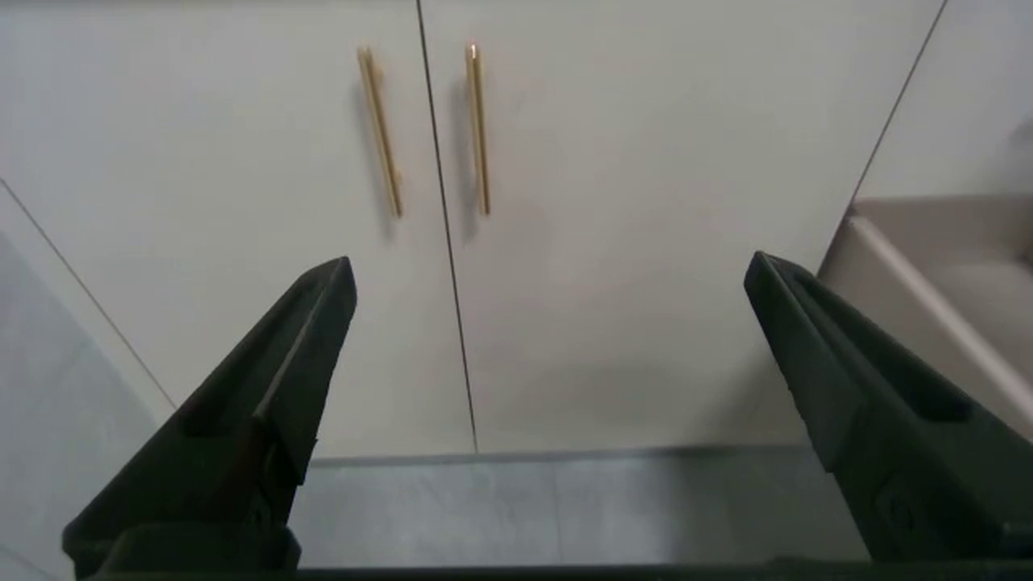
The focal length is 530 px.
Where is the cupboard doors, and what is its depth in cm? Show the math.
Pixel: (436, 242)
Opposite edges: (44, 236), (443, 222)
Span in pixels = √((443 − 44)² + (236 − 222)²) = 399 px
Actual span ≈ 37.1 cm
Distance from the camera = focal length × actual span / span in pixels = 530 × 37.1 / 399 = 49.3 cm
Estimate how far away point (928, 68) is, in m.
0.404
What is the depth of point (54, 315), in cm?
53.3
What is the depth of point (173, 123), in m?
0.411
